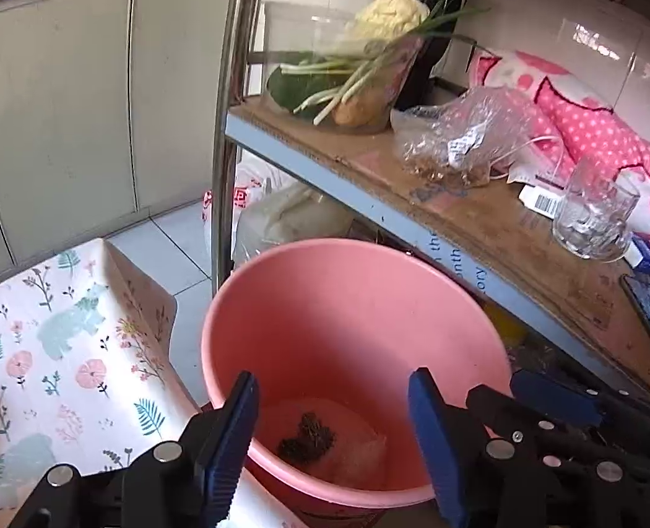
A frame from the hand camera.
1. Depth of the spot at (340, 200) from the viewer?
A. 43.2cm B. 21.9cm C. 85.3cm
A.
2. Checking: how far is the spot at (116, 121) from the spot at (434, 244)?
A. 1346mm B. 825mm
B.
